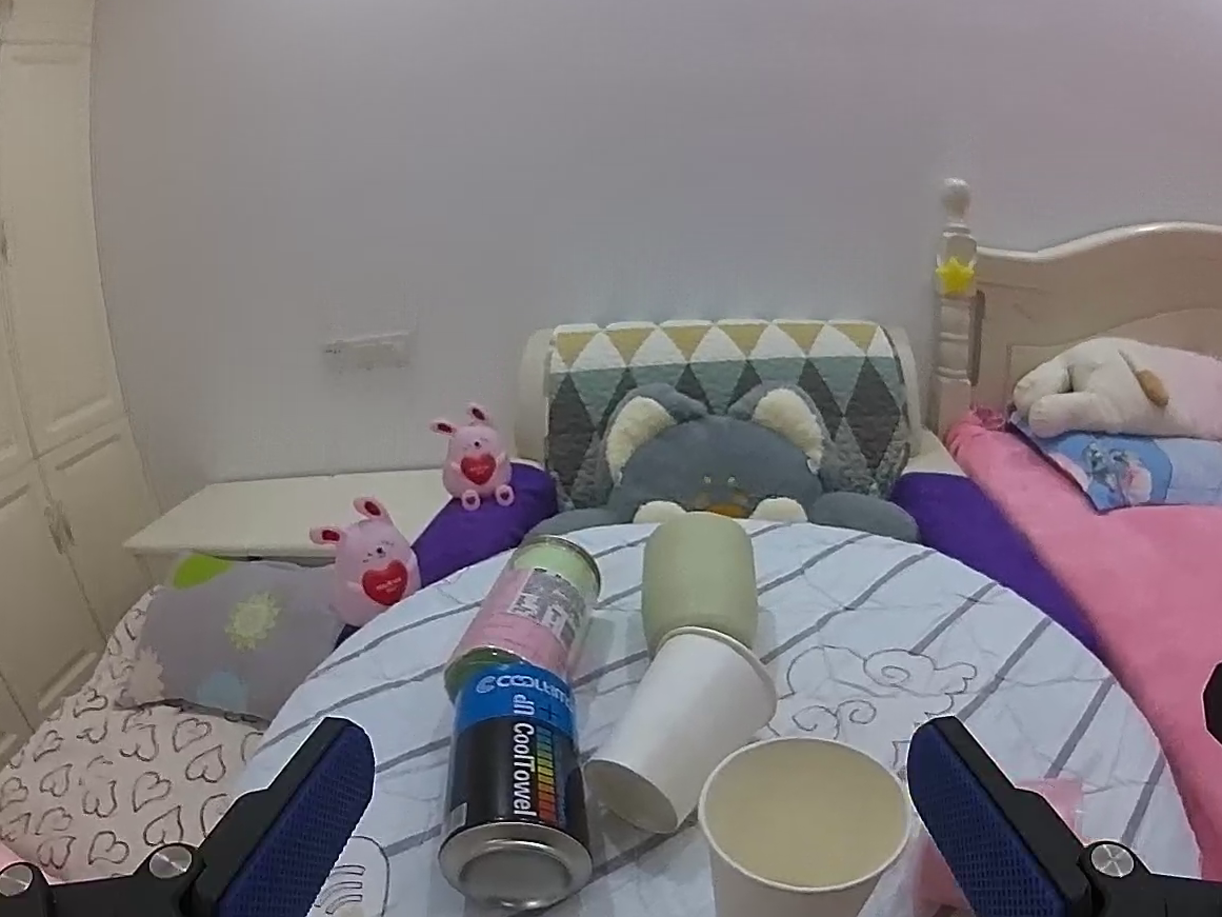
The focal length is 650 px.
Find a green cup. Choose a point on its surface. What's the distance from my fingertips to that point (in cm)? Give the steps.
Where the fingertips would meet: pixel (635, 706), depth: about 13.1 cm
Green cup: pixel (700, 558), depth: about 40.1 cm
Ahead = object depth - fingertip depth = 40.1 - 13.1 = 27.0 cm
Right of the fingertips: about 4.0 cm
Down from the fingertips: about -2.1 cm
Total distance = sqrt(ahead^2 + right^2 + down^2) = sqrt(27.0^2 + 4.0^2 + (-2.1)^2) = 27.4 cm
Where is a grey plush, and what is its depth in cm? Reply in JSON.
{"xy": [723, 463], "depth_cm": 99.5}
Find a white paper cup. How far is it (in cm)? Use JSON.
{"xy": [805, 819], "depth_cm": 22.3}
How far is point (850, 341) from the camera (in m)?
1.119
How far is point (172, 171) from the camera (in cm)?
115.2
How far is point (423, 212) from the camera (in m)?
1.188
